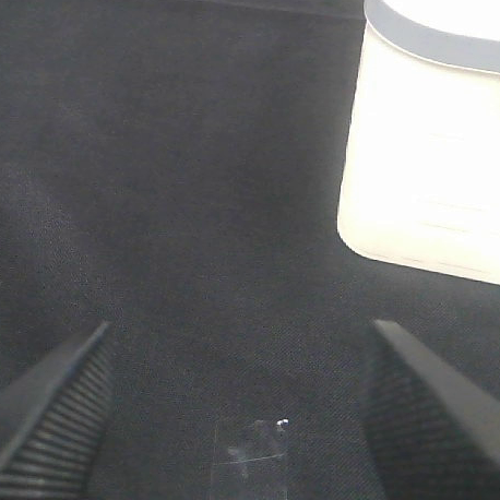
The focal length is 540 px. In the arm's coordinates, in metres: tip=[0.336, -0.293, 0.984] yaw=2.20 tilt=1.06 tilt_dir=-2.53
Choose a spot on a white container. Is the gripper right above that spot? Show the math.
White container: pixel (477, 162)
Where the gripper would land: below the picture
Offset right in the picture: about 0.148 m
Offset up in the picture: about 0.176 m
Picture right, in the arm's axes = (cos(yaw), sin(yaw)) = (cos(2.20), sin(2.20)) = (-0.589, 0.808)
Picture up, in the arm's axes = (-sin(yaw), cos(yaw)) = (-0.808, -0.589)
Move = offset right * picture right + offset up * picture up = 0.148 * (-0.589, 0.808) + 0.176 * (-0.808, -0.589) = (-0.229, 0.016) m
Target = tip + move = (0.336, -0.293) + (-0.229, 0.016) = (0.107, -0.277) m
Distance to move = sqrt((-0.229)^2 + 0.016^2) = 0.230 m
Lined up (within 0.02 m)? 0.230 >= 0.02, so no
